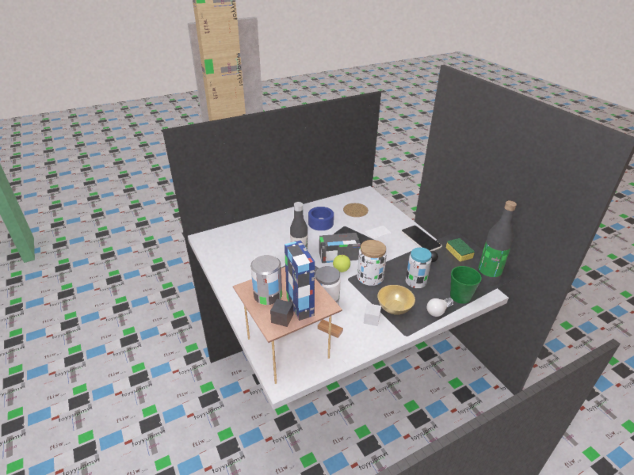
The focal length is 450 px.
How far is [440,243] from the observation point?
66.00 inches

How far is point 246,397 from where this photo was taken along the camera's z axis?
1.998m

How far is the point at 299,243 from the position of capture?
1048 millimetres

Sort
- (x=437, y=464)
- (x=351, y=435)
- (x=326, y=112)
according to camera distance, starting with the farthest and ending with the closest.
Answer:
(x=351, y=435) > (x=326, y=112) > (x=437, y=464)

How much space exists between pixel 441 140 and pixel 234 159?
0.939 m

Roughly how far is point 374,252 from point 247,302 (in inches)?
18.50

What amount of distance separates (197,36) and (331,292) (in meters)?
1.987

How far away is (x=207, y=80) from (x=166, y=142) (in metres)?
1.384

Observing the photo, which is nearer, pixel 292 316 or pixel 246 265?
pixel 292 316

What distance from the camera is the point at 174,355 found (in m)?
2.180

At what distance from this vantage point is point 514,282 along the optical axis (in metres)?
1.833

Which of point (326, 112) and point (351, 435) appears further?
point (351, 435)

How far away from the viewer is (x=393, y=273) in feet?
5.039

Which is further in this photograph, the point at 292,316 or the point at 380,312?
the point at 380,312

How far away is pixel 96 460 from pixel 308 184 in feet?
4.536

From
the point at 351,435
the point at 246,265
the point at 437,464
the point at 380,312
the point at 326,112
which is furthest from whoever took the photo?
the point at 351,435

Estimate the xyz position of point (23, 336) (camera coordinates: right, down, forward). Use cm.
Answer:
(-148.8, 50.0, 226.9)

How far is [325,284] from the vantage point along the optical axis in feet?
4.299

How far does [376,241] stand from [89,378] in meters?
1.531

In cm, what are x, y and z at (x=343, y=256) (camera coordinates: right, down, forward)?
(9.0, 6.3, 152.3)

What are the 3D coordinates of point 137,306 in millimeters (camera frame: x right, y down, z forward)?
(-979, 378, 2442)

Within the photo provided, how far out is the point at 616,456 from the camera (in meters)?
1.802

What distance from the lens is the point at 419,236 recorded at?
1697 millimetres
